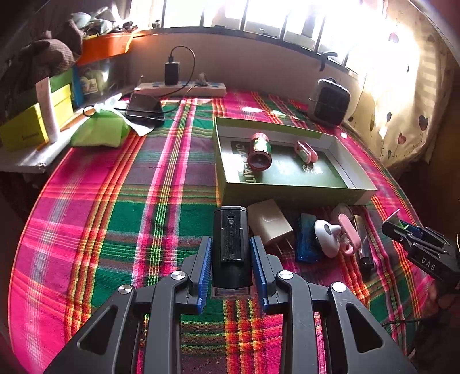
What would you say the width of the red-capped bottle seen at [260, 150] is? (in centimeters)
2.7 centimeters

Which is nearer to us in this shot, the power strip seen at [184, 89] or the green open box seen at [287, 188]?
The green open box

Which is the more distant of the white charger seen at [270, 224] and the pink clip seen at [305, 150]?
The pink clip

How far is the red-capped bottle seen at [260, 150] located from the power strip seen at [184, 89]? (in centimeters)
33.4 centimeters

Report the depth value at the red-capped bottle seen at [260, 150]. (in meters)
0.207 meters

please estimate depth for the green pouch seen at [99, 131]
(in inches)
7.7 inches

